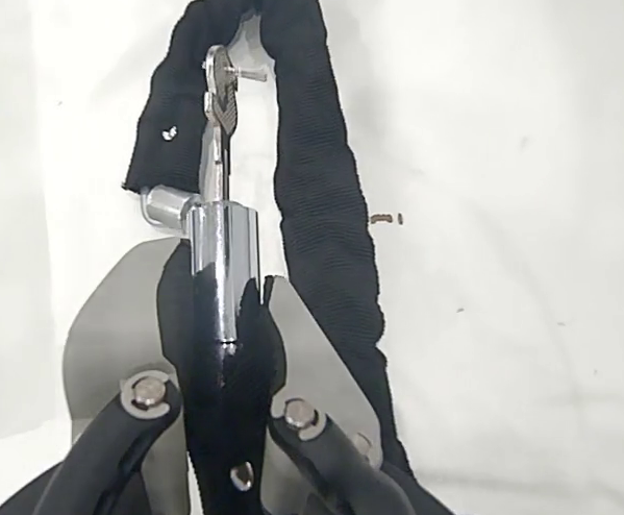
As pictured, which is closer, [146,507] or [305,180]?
[146,507]

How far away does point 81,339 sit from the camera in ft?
0.302

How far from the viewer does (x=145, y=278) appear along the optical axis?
0.108 metres

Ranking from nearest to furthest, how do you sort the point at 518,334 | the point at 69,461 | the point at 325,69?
the point at 69,461
the point at 518,334
the point at 325,69

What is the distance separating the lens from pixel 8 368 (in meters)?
0.195

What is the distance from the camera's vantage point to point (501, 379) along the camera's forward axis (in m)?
0.173

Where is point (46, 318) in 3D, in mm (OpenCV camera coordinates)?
(-115, 26, 200)

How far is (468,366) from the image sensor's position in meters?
0.175

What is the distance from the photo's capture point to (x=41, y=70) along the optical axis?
246 mm

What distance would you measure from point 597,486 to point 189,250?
0.143 metres

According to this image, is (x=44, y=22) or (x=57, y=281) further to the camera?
(x=44, y=22)

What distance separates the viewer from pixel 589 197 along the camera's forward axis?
0.621 ft

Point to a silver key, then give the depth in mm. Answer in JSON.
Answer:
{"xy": [220, 112], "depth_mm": 138}

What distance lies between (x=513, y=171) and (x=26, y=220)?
208 mm

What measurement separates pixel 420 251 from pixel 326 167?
1.81 inches

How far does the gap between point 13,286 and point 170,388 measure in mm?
163

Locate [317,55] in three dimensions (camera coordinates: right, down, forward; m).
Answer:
(0.002, -0.080, 0.205)

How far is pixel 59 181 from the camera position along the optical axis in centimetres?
22.2
